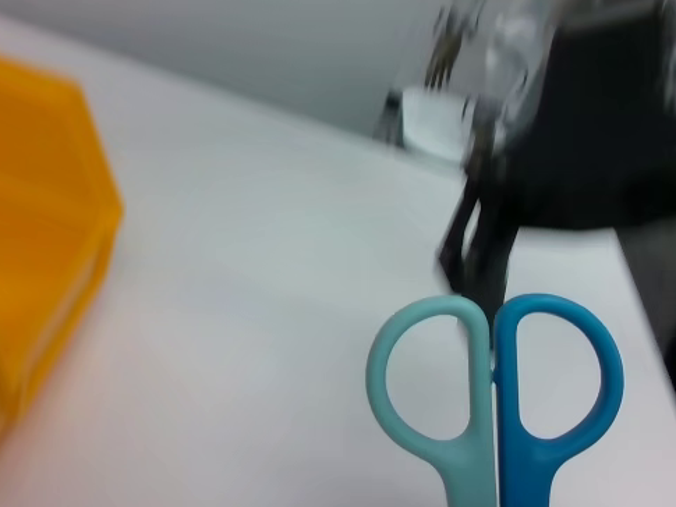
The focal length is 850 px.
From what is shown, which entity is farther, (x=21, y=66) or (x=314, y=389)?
(x=314, y=389)

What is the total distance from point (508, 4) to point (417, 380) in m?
1.53

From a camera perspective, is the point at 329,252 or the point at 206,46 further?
the point at 206,46

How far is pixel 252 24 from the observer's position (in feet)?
2.61

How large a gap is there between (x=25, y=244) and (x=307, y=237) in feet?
0.70

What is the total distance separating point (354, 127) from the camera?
0.87 metres

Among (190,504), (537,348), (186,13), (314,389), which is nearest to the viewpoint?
(190,504)

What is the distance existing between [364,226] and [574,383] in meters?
0.18

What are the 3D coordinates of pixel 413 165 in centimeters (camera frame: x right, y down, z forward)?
(6.6, -7.8, 74.9)

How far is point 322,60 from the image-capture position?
82.6 centimetres

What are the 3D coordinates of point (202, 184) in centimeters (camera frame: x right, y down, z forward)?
(-9.8, -5.0, 60.9)

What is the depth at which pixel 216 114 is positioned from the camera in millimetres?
709

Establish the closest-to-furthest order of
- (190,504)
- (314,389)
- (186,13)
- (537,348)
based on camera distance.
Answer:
(190,504) → (314,389) → (537,348) → (186,13)

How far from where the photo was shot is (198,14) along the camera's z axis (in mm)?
784

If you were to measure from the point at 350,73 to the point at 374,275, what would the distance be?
319mm

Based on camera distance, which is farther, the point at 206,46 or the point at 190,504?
the point at 206,46

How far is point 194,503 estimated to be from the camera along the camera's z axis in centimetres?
38.2

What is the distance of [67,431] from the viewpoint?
15.42 inches

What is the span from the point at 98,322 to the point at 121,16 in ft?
1.37

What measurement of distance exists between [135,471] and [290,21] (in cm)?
52.3

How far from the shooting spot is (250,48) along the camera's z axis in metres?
0.81

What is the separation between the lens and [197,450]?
0.41 meters

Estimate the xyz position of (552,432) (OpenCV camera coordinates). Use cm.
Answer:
(12.4, 10.4, 50.6)
